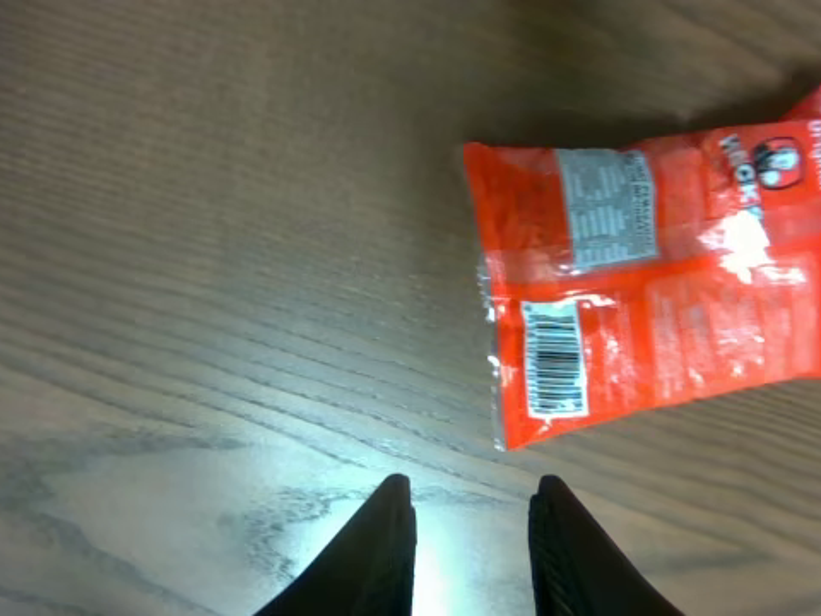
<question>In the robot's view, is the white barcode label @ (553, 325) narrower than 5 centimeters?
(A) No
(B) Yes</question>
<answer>B</answer>
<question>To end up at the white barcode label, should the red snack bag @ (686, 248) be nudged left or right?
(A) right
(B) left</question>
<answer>B</answer>
